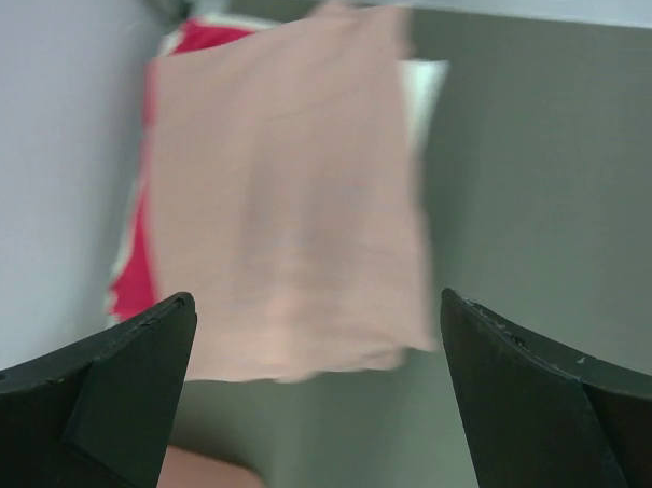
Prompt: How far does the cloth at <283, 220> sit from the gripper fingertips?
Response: about 6.1 inches

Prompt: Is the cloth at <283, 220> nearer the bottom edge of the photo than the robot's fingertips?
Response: no

